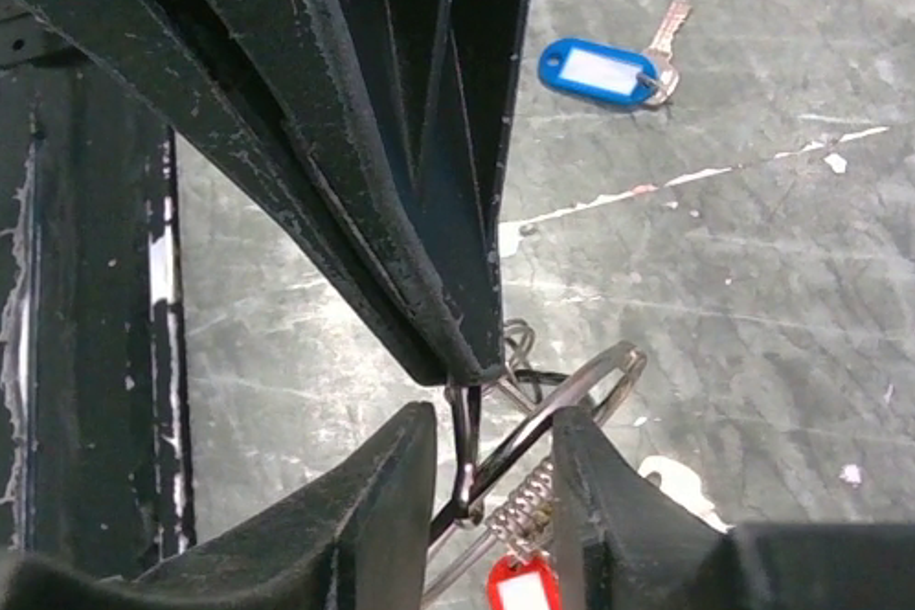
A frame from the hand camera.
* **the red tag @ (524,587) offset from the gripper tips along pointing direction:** 1.9 centimetres
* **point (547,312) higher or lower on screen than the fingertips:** higher
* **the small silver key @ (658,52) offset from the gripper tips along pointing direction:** 20.2 centimetres
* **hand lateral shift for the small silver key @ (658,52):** right: 5.7 centimetres
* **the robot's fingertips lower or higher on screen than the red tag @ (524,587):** higher
